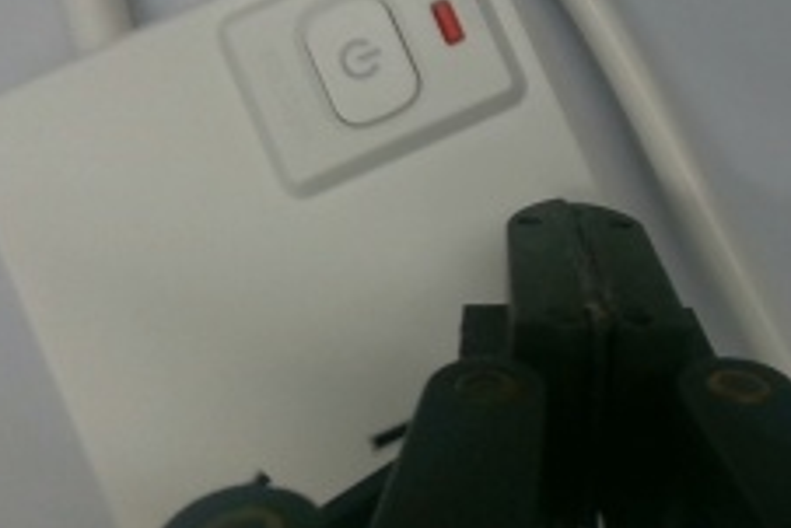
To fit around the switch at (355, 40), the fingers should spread 0.012 m.
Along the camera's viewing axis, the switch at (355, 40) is 0.109 m out.
